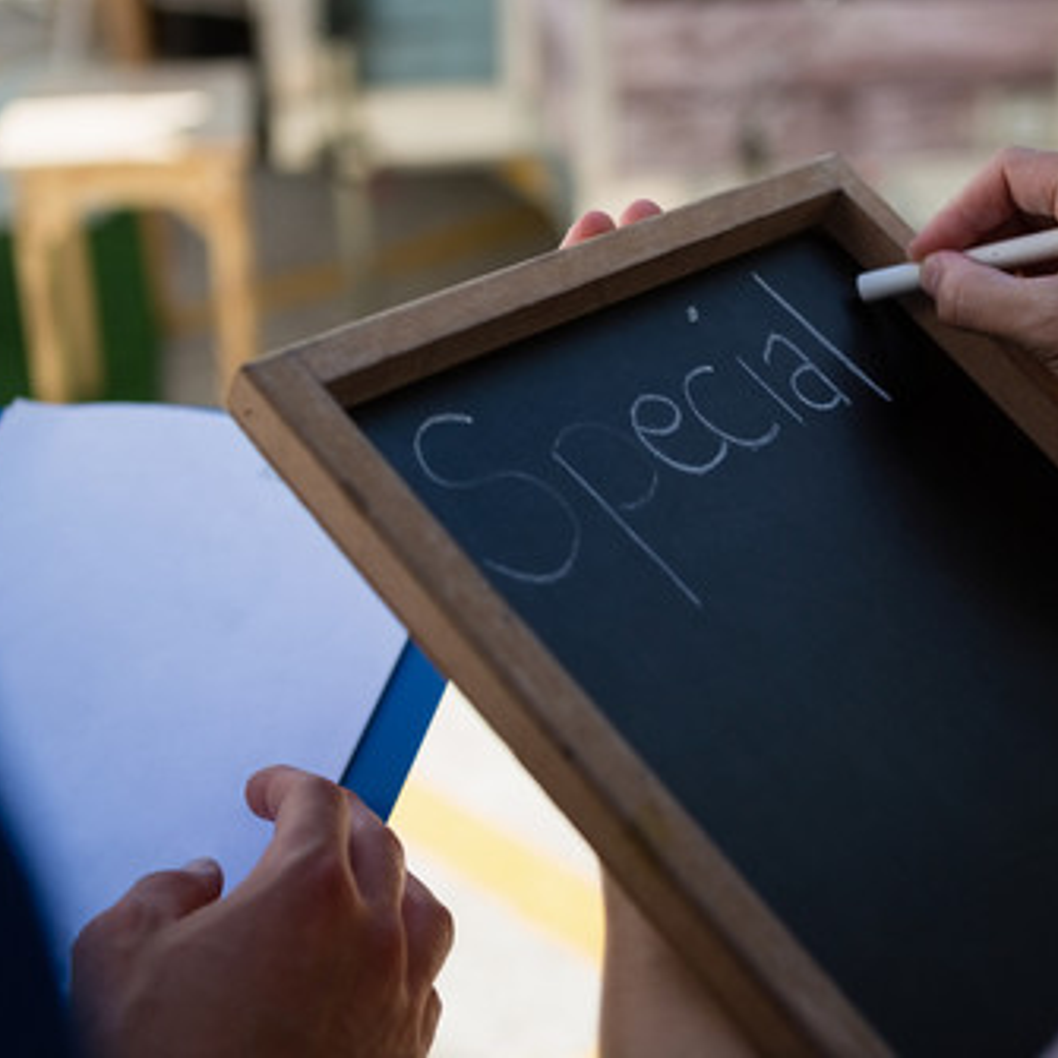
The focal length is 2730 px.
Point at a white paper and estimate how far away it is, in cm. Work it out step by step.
Pixel: (146, 642)
Edge pixels: (134, 408), (165, 863)
Apparent span = √((165 - 134)² + (863 - 408)²) = 456 px
True span ≈ 16.5 cm
Depth = focal length × true span / apparent span = 2730 × 16.5 / 456 = 98.8 cm
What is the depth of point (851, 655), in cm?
85.8
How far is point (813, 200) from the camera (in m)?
0.975
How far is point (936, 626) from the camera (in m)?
0.879
